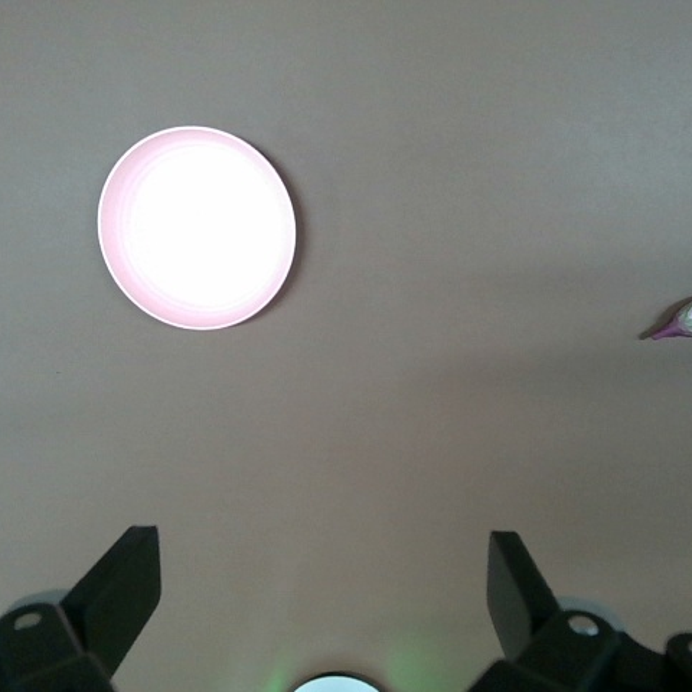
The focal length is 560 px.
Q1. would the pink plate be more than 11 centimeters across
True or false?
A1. True

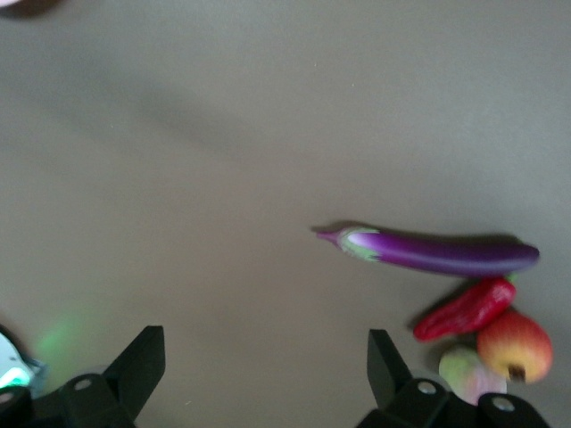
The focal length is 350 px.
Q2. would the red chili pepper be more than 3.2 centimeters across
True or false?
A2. True

